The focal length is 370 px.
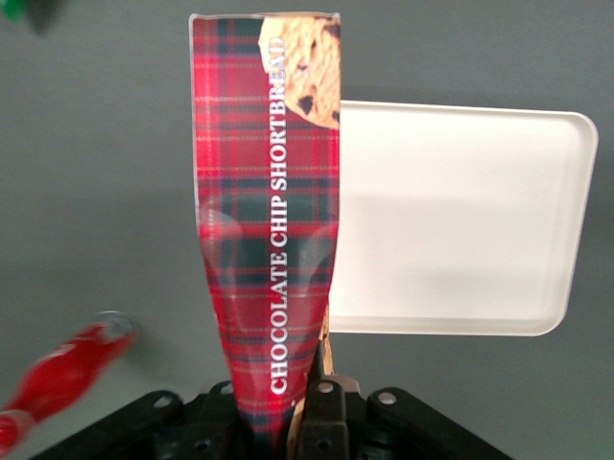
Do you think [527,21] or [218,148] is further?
[527,21]

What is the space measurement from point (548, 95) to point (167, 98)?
427 mm

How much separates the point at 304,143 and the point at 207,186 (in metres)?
0.025

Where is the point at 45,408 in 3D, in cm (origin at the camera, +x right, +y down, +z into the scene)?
(-22.4, 14.7, 31.4)

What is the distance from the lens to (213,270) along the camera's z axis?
9.1 cm

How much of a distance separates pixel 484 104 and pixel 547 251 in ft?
0.639

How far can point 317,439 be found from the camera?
0.086m

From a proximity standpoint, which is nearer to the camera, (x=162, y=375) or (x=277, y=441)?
(x=277, y=441)

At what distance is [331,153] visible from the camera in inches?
3.55

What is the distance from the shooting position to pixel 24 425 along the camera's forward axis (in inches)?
11.58

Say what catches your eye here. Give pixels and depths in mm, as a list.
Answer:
- pale tray [451,211]: 441 mm
- carton [269,192]: 89 mm

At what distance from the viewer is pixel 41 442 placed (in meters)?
0.490

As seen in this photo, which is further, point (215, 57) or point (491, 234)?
point (491, 234)

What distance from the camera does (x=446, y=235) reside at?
0.447 metres

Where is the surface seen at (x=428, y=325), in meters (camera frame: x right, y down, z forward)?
(0.150, 0.114, 0.469)

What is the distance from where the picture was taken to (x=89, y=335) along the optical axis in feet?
1.334

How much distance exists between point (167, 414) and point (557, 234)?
48.7 centimetres

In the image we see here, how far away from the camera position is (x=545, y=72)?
413mm
